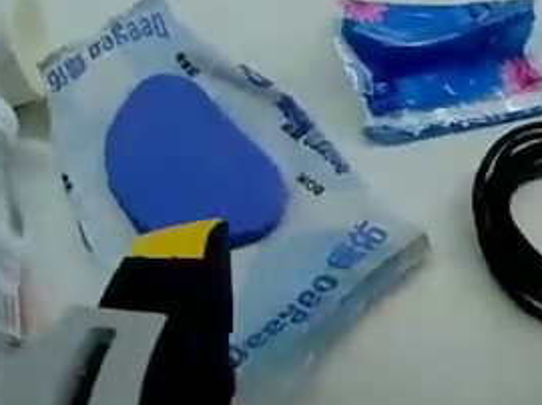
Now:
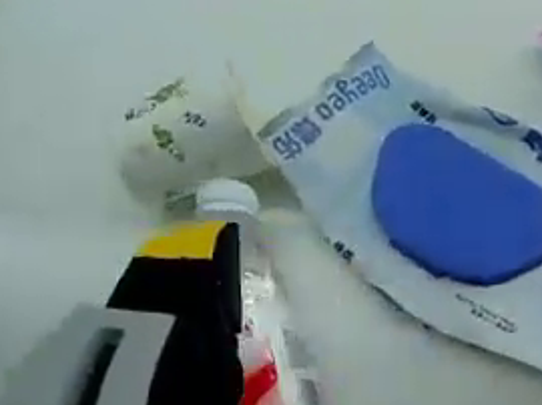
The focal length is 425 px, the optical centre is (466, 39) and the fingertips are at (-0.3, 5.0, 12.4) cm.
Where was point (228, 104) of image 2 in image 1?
[3, 24]
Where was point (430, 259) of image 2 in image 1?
[135, 211]
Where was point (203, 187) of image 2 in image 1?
out of view
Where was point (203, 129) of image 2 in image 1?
out of view
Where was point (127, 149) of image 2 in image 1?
out of view
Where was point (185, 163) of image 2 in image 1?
out of view
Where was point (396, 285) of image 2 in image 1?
[95, 226]
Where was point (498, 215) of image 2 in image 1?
[216, 180]
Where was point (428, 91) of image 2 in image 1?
[197, 44]
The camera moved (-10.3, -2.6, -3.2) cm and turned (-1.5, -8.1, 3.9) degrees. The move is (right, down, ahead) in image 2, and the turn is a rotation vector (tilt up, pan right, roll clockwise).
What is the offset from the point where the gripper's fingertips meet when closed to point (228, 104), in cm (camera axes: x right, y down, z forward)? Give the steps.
Same point in image 1: (3, 24)
Lens distortion: too large to triangulate
Depth by eye ~ 17.9 cm
Right of the camera ~ -11.4 cm
Down from the camera ~ 3.1 cm
From the fingertips = (right, down, depth) - fingertips = (-11.4, 3.1, 17.9) - (-0.3, 5.0, 12.4) = (-11.1, -1.9, 5.5) cm
Between the fingers? no
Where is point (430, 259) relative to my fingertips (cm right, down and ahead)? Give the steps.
Same point in image 1: (135, 211)
Lens distortion: too large to triangulate
Depth by eye ~ 18.3 cm
Right of the camera ~ -1.7 cm
Down from the camera ~ 10.5 cm
From the fingertips = (right, down, depth) - fingertips = (-1.7, 10.5, 18.3) - (-0.3, 5.0, 12.4) = (-1.4, 5.5, 5.9) cm
Between the fingers? no
